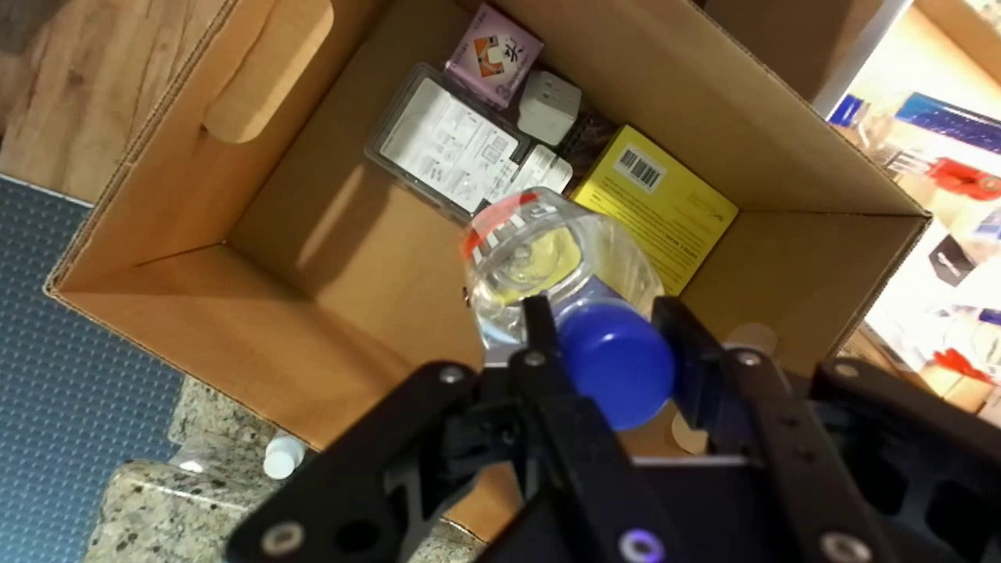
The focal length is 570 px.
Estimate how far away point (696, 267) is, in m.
0.553
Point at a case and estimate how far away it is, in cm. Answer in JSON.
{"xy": [450, 137], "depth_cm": 52.2}
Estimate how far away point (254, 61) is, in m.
0.323
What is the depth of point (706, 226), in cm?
54.7
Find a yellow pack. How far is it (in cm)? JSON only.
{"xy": [665, 203], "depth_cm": 53.9}
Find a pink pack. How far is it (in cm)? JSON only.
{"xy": [494, 55], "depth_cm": 47.8}
